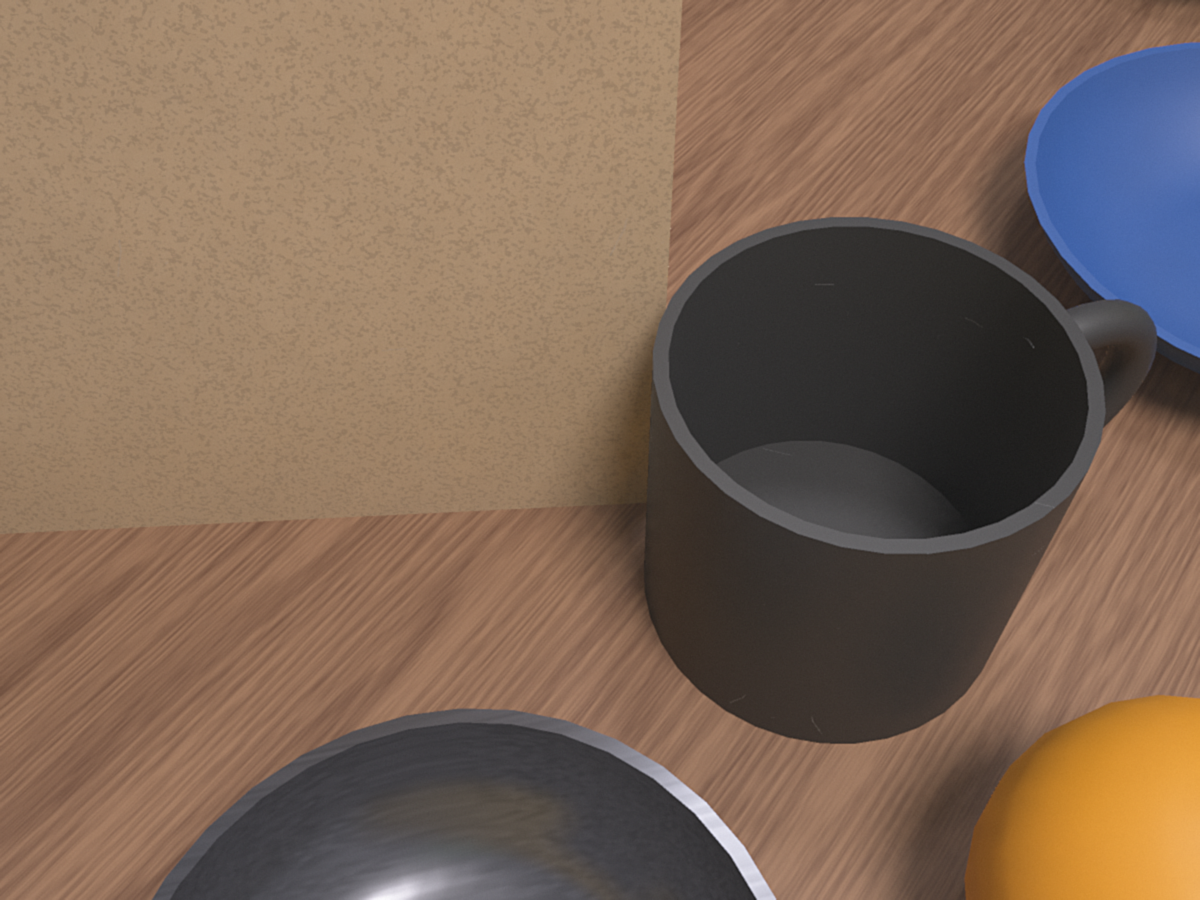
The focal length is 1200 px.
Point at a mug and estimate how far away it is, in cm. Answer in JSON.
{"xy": [870, 440], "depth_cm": 30.8}
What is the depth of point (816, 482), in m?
0.305
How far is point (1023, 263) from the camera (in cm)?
35.9
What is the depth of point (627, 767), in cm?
23.0
